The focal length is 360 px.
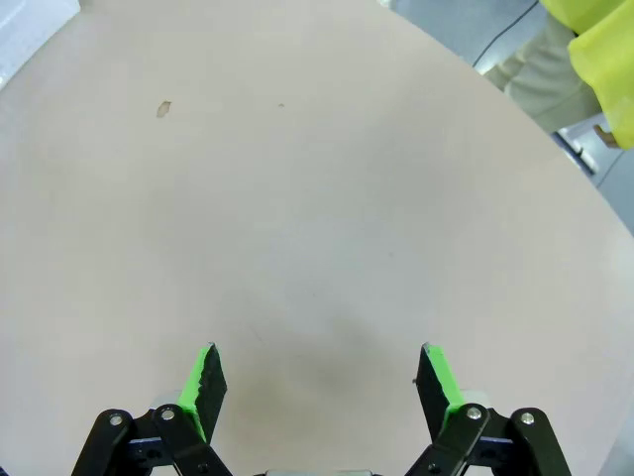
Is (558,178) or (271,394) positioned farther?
(558,178)

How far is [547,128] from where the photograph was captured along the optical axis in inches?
24.26

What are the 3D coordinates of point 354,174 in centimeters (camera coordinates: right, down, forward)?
(2.7, -5.8, 27.0)

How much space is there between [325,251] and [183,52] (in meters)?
0.215

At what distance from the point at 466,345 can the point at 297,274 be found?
0.144m

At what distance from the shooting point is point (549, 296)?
0.923 ft

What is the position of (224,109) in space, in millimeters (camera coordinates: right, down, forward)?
(-75, -111, 264)

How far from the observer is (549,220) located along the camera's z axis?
0.969 ft

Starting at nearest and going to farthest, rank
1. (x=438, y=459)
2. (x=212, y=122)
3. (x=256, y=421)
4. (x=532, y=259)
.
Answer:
1. (x=438, y=459)
2. (x=256, y=421)
3. (x=212, y=122)
4. (x=532, y=259)

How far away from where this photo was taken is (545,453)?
68 millimetres

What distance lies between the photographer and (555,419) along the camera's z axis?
26.3 cm

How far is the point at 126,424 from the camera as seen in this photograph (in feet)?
0.269

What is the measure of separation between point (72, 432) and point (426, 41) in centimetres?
47.2

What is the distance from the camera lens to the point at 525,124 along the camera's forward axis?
1.022 ft

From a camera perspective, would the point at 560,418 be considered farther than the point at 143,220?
Yes

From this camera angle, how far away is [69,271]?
0.736 feet

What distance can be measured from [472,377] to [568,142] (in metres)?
1.668

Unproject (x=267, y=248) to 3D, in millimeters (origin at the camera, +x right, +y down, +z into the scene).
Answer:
(-36, -1, 250)

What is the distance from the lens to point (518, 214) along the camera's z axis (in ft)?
0.950

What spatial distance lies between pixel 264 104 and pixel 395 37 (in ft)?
0.507

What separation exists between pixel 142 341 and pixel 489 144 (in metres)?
0.333

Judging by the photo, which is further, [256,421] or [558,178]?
[558,178]

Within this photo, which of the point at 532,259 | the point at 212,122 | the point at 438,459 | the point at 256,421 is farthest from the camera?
the point at 532,259
